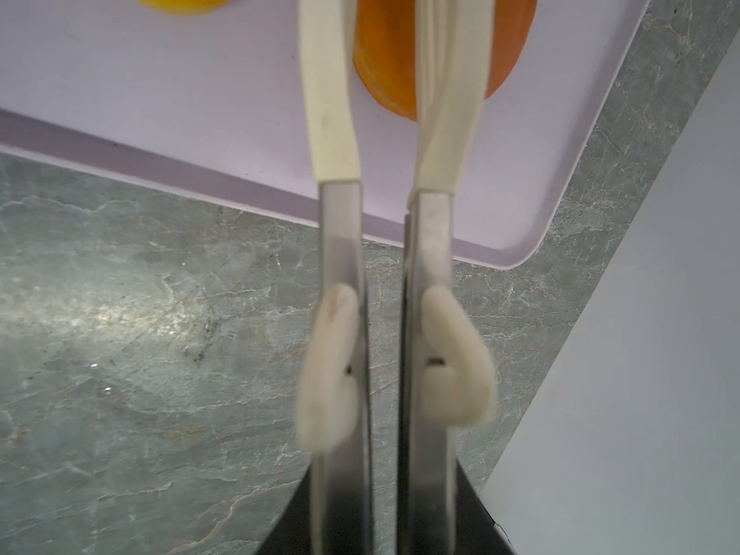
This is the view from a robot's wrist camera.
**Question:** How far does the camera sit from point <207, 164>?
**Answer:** 14 cm.

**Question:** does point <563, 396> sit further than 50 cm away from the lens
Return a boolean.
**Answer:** False

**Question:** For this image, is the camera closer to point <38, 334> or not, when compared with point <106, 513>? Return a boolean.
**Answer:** True

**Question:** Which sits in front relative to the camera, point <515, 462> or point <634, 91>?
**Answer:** Point <634, 91>.

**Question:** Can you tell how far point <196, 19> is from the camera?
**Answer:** 12 cm.

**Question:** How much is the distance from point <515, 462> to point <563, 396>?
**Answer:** 11 cm.

